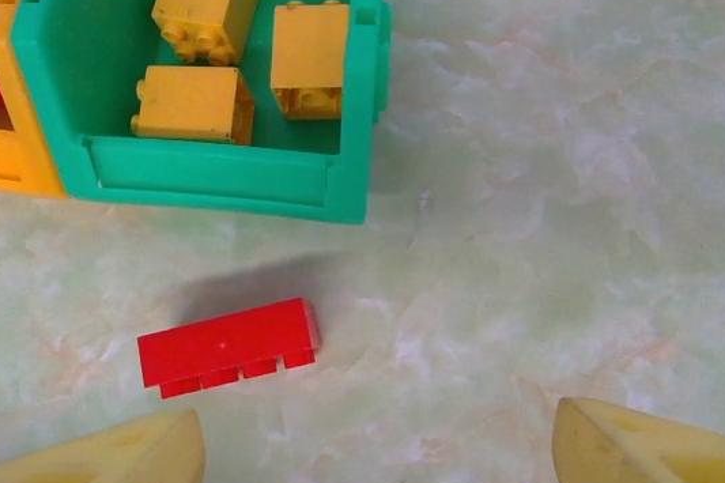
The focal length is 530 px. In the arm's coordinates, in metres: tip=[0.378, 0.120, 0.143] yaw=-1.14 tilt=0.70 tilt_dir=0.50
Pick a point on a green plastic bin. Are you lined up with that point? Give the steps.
Green plastic bin: at (86, 37)
Going straight down, the gripper lands at: (395, 393)
Error right in the image ≈ -0.110 m
Error up in the image ≈ 0.132 m
Image right, in the arm's axes = (cos(yaw), sin(yaw)) = (cos(-1.14), sin(-1.14)) = (0.418, -0.909)
Image up, in the arm's axes = (-sin(yaw), cos(yaw)) = (0.909, 0.418)
Move = error right * image right + error up * image up = -0.110 * (0.418, -0.909) + 0.132 * (0.909, 0.418) = (0.074, 0.155) m
New position = tip + move = (0.378, 0.120) + (0.074, 0.155) = (0.452, 0.275) m
Length of the move = sqrt(0.074^2 + 0.155^2) = 0.172 m
Lined up (within 0.02 m)? 0.172 >= 0.02, so no
